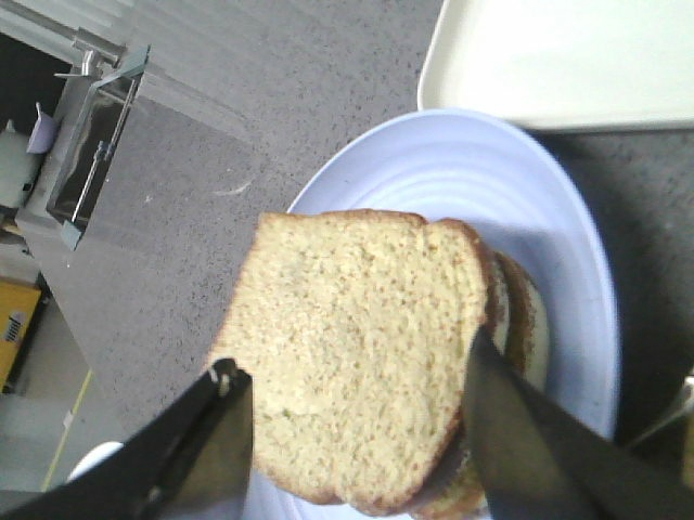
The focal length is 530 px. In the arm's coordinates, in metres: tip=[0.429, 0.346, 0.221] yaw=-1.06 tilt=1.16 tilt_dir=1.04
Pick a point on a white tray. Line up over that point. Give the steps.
White tray: pixel (538, 64)
Going straight down, the gripper lands at: (593, 450)
Error right in the picture ≈ 0.022 m (measured parallel to the ground, though from here the point appears left of the landing spot)
Error up in the picture ≈ 0.155 m
Picture right, in the arm's axes = (cos(yaw), sin(yaw)) = (cos(-1.06), sin(-1.06)) = (0.489, -0.872)
Picture up, in the arm's axes = (-sin(yaw), cos(yaw)) = (0.872, 0.489)
Move = error right × picture right + error up × picture up = 0.022 × (0.489, -0.872) + 0.155 × (0.872, 0.489) = (0.146, 0.057) m
Target = tip + move = (0.429, 0.346) + (0.146, 0.057) = (0.575, 0.403) m
Distance to move = √(0.146² + 0.057²) = 0.157 m
Lined up already (within 0.02 m)? 0.157 ≥ 0.02, so no
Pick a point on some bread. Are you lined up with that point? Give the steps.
Bread: pixel (358, 311)
Going straight down, the gripper lands at: (593, 450)
Error right in the picture ≈ -0.048 m
Error up in the picture ≈ 0.050 m
Picture right, in the arm's axes = (cos(yaw), sin(yaw)) = (cos(-1.06), sin(-1.06)) = (0.489, -0.872)
Picture up, in the arm's axes = (-sin(yaw), cos(yaw)) = (0.872, 0.489)
Move = error right × picture right + error up × picture up = -0.048 × (0.489, -0.872) + 0.050 × (0.872, 0.489) = (0.020, 0.066) m
Target = tip + move = (0.429, 0.346) + (0.020, 0.066) = (0.449, 0.412) m
Distance to move = √(0.020² + 0.066²) = 0.069 m
Lined up (within 0.02 m)? 0.069 ≥ 0.02, so no
